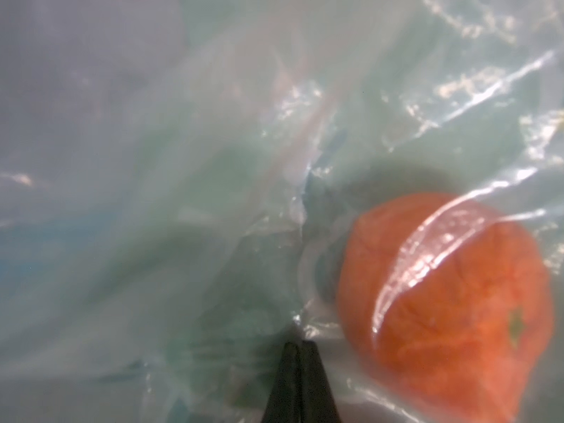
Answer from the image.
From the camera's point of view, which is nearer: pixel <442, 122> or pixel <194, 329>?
Pixel <442, 122>.
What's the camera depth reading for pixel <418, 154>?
6.8 centimeters.
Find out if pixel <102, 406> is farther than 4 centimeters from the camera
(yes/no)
Yes.
